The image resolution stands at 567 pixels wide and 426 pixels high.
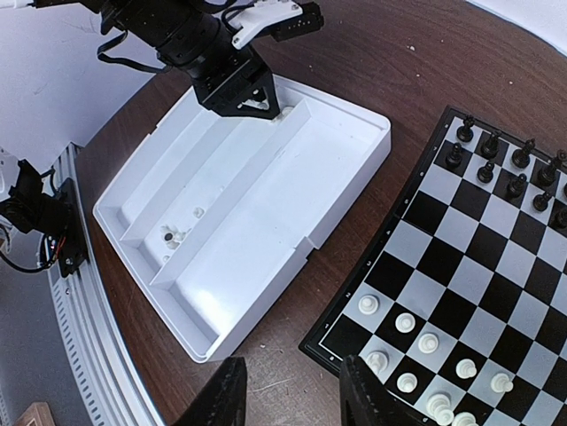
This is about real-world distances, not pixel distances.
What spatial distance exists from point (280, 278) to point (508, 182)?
0.750 ft

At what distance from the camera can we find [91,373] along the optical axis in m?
0.304

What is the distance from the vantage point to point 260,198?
317 mm

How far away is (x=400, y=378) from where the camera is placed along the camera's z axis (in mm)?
197

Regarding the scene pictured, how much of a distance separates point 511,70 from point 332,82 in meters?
0.241

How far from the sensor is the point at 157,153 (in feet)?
1.275

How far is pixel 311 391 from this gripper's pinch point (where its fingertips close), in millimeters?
176

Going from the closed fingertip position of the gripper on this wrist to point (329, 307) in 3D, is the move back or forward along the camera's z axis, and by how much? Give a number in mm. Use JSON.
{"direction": "forward", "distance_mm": 151}

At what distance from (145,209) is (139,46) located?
37.2 cm

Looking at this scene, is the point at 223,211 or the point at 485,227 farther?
the point at 223,211

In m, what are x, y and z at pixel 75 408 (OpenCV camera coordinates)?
(-0.303, 0.282, 0.289)

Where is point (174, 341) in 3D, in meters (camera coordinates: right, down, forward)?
(-0.123, 0.142, 0.290)

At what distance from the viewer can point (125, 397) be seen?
27.9cm

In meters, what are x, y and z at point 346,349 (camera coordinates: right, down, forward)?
(0.048, 0.112, 0.223)

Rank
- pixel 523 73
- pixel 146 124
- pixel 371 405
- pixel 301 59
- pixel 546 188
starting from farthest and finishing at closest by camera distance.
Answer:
pixel 146 124 > pixel 301 59 > pixel 523 73 > pixel 546 188 > pixel 371 405

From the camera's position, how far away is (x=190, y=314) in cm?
29.3

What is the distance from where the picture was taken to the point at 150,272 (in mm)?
316

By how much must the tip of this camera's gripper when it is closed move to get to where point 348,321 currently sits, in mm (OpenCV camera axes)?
(48, 36, 140)

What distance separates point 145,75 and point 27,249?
44.5 cm

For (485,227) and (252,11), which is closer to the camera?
(485,227)

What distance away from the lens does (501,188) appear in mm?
227

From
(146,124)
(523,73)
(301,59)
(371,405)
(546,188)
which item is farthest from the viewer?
(146,124)

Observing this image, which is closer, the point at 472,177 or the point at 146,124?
the point at 472,177

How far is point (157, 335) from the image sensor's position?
0.299 meters

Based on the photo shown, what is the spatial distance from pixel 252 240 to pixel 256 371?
130mm

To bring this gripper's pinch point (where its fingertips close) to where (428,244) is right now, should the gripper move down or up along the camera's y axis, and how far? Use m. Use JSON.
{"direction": "up", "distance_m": 0.026}

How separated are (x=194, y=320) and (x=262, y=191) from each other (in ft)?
0.509
